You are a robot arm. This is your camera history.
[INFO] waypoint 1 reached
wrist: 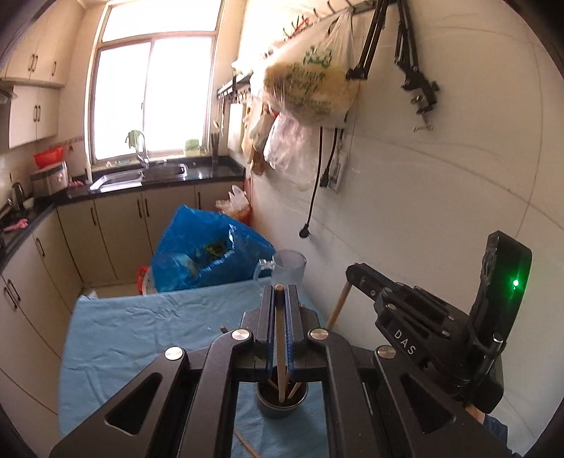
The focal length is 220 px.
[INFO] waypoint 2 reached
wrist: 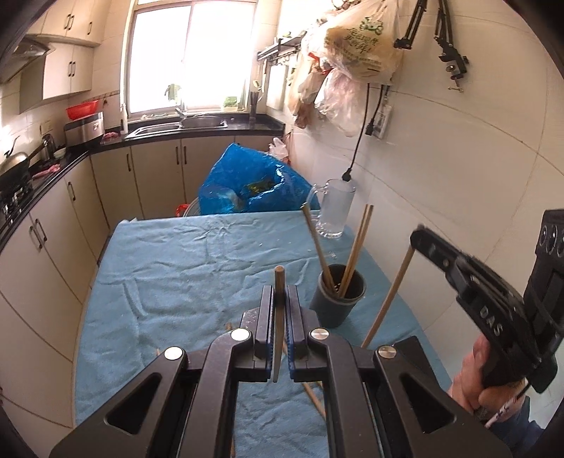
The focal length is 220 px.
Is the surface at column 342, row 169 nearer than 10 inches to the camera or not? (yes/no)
No

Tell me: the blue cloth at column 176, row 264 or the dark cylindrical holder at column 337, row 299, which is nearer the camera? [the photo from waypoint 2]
the dark cylindrical holder

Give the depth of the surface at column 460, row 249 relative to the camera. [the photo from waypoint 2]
15.2 inches or so.

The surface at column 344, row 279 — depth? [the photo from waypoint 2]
It's roughly 14.5 inches from the lens.

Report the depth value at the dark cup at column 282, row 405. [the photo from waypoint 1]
10.4 inches or so.

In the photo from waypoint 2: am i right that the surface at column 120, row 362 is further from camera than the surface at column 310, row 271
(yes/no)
No

